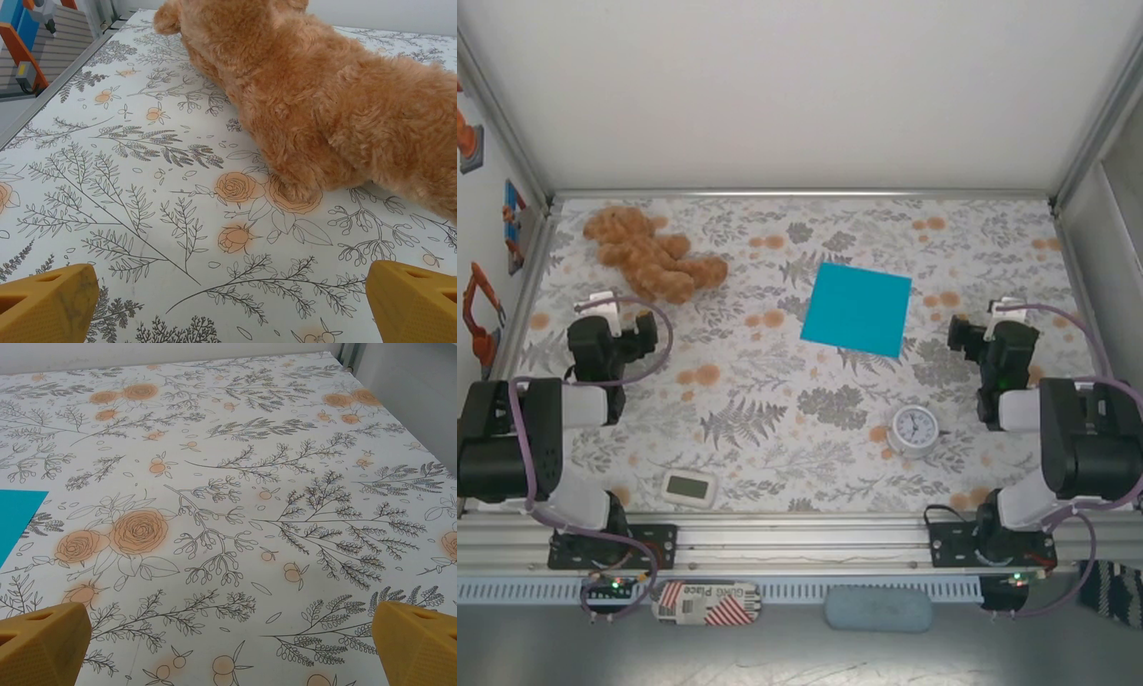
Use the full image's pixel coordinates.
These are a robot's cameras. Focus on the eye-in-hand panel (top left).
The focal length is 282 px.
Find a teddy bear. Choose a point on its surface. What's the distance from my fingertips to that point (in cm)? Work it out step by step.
Where the fingertips would meet: at (231, 276), depth ≈ 9.3 cm
Teddy bear: at (321, 107), depth ≈ 13.6 cm
Forward = object depth - fingertip depth = 13.6 - 9.3 = 4.3 cm
Right of the fingertips ≈ 4.5 cm
Down from the fingertips ≈ -6.6 cm
Straight-line distance = √(forward² + right² + down²) = √(4.3² + 4.5² + (-6.6)²) = 9.1 cm
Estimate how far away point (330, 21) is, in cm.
40.5
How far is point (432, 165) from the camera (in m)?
0.107
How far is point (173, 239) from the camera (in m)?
0.174
